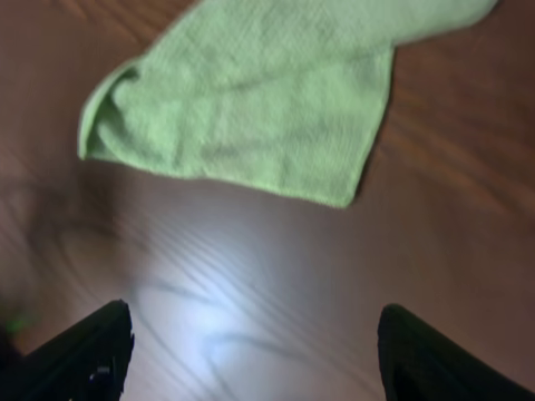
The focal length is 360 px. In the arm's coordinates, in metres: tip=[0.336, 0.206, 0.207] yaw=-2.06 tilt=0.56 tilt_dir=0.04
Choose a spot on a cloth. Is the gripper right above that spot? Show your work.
Cloth: pixel (246, 106)
Where the gripper would land: (330, 254)
Offset right in the image: about -0.073 m
Offset up in the image: about 0.128 m
Image right, in the arm's axes = (cos(yaw), sin(yaw)) = (cos(-2.06), sin(-2.06)) = (-0.470, -0.883)
Image up, in the arm's axes = (-sin(yaw), cos(yaw)) = (0.883, -0.470)
Move = offset right * image right + offset up * image up = -0.073 * (-0.470, -0.883) + 0.128 * (0.883, -0.470) = (0.147, 0.004) m
New position = tip + move = (0.336, 0.206) + (0.147, 0.004) = (0.483, 0.210) m
Distance to move = sqrt(0.147^2 + 0.004^2) = 0.147 m
Lined up (within 0.02 m)? 0.147 >= 0.02, so no
